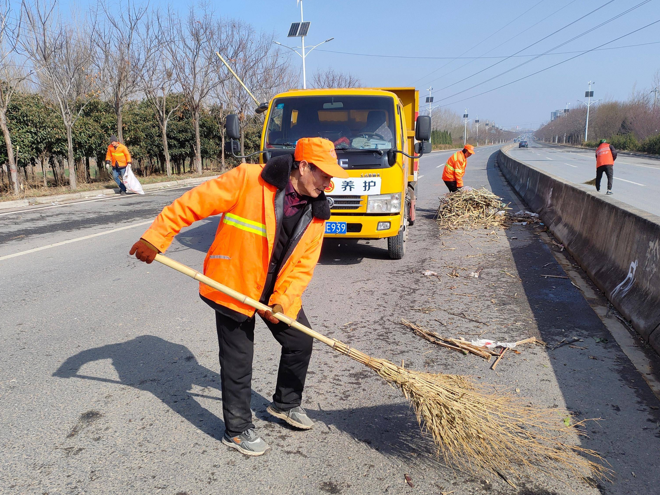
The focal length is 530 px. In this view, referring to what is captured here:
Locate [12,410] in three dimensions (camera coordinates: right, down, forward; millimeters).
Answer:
(-2005, 1031, 3390)

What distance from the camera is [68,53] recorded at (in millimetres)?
17516

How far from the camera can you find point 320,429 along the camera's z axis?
3.17 meters

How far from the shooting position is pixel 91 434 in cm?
310

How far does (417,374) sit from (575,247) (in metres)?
5.53

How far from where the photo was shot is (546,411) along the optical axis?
126 inches

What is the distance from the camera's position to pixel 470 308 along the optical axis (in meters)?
5.48

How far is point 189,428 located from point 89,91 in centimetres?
2036

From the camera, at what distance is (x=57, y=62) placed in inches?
674

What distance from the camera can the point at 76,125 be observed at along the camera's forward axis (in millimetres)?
19968

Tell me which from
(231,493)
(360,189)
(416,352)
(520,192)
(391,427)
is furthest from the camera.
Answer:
(520,192)

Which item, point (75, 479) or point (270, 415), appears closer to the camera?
point (75, 479)

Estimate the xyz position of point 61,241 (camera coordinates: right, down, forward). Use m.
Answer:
(-4.48, -0.09, 9.06)

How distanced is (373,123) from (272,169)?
5.24 meters

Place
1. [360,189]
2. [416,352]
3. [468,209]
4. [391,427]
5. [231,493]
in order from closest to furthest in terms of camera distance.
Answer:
1. [231,493]
2. [391,427]
3. [416,352]
4. [360,189]
5. [468,209]

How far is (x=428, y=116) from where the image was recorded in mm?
7810

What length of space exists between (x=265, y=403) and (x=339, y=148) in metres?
4.59

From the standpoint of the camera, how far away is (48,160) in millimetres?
19825

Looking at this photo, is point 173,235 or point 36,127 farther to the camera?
point 36,127

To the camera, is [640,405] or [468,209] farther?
[468,209]

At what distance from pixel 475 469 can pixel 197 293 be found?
4014mm

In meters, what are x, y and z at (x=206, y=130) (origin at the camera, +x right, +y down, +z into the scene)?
(-6.93, -6.55, 30.41)

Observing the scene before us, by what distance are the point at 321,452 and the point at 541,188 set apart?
36.6 ft
